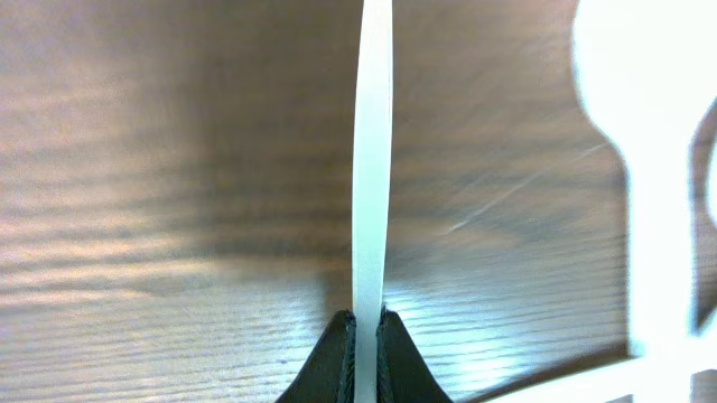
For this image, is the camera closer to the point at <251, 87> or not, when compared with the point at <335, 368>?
nope
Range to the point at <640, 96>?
0.125m
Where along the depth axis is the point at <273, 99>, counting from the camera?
0.126m
